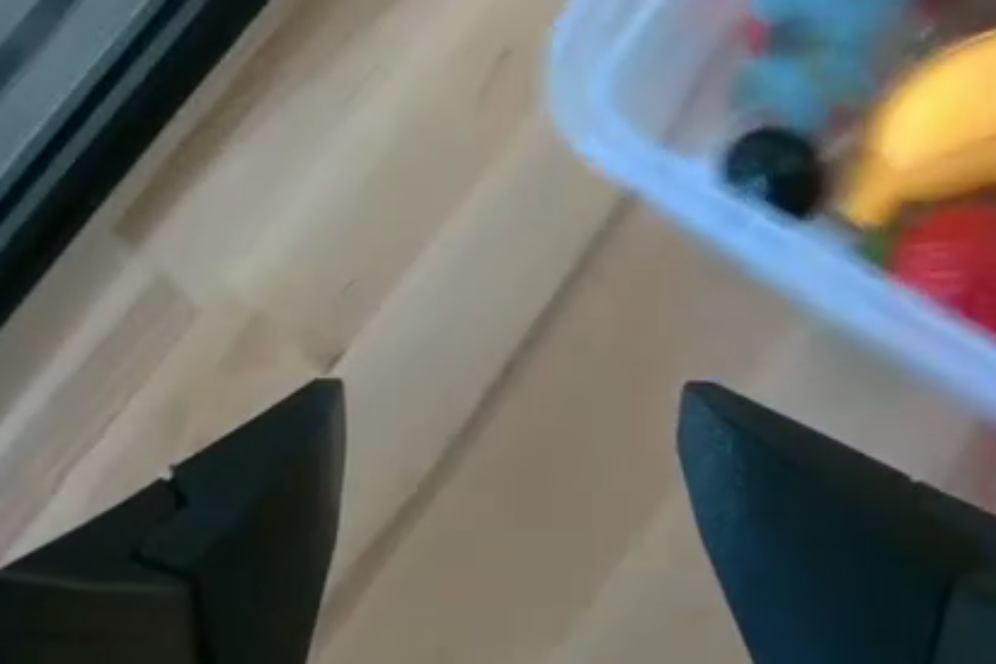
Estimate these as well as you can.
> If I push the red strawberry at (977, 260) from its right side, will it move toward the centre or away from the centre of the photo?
Toward the centre.
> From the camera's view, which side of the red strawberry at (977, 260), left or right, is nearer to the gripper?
Left.
